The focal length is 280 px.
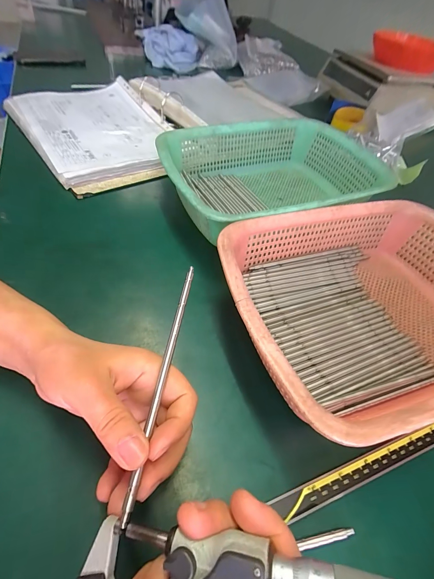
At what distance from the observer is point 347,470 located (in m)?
0.217

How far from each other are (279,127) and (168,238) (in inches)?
10.64

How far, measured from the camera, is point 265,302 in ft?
0.978

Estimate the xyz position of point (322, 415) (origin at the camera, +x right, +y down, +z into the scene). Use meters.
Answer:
(0.067, 0.080, 0.176)

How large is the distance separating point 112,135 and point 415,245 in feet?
1.648

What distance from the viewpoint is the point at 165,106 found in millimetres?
534

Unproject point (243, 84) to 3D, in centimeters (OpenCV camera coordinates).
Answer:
(7.5, -57.3, 77.3)

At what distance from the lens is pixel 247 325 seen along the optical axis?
0.213 m

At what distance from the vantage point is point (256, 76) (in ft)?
2.633

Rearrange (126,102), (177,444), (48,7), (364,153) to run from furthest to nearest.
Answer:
1. (48,7)
2. (126,102)
3. (364,153)
4. (177,444)

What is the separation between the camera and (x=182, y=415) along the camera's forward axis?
0.169 m

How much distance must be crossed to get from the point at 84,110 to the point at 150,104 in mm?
130

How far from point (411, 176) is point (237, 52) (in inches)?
27.56

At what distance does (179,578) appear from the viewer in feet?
0.379

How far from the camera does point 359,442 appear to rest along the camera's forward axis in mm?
168

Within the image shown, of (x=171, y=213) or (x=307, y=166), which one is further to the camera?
(x=307, y=166)

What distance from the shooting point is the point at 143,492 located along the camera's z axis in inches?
5.81

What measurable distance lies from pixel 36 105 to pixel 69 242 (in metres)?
0.347

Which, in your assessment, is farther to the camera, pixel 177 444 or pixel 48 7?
pixel 48 7

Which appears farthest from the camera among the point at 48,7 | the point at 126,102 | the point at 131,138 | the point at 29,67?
the point at 48,7

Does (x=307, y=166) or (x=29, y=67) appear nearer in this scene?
(x=307, y=166)

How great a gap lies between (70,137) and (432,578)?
0.642 m

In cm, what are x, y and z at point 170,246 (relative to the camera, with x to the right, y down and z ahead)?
(-6.2, -5.8, 37.2)
